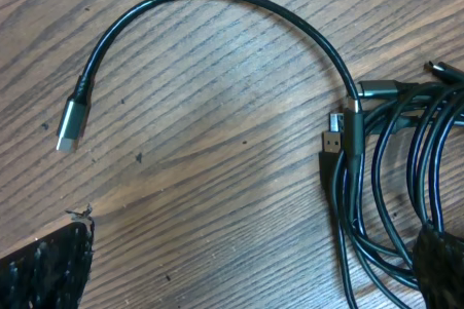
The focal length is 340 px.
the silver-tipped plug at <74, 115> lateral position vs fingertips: 4.1 inches left
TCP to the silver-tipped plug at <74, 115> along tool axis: 4.0 inches
